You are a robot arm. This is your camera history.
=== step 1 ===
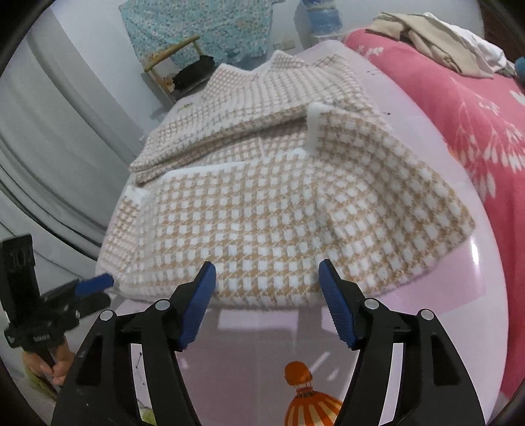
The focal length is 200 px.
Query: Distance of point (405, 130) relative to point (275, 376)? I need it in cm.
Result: 26.7
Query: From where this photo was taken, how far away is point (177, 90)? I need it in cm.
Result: 102.7
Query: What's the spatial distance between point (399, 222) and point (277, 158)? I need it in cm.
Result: 12.8
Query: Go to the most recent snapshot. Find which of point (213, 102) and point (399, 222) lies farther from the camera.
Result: point (213, 102)
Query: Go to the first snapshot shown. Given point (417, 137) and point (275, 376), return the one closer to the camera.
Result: point (275, 376)
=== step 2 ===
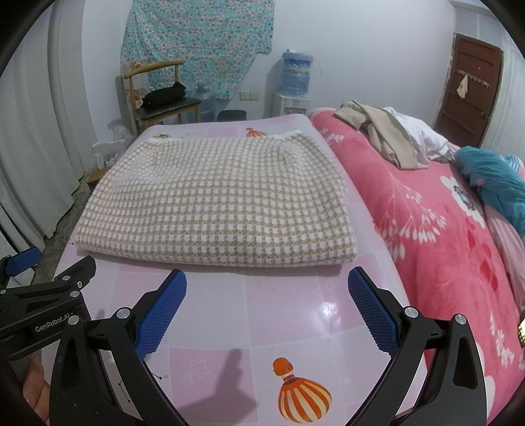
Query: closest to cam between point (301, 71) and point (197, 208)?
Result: point (197, 208)
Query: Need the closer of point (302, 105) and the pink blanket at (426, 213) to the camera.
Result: pink blanket at (426, 213)
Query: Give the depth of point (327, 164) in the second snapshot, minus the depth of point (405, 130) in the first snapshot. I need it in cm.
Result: 18.6
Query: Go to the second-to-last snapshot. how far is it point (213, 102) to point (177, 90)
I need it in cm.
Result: 104.3
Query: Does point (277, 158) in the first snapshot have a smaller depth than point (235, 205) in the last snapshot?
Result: yes
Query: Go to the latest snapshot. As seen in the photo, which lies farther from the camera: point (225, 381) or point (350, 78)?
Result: point (350, 78)
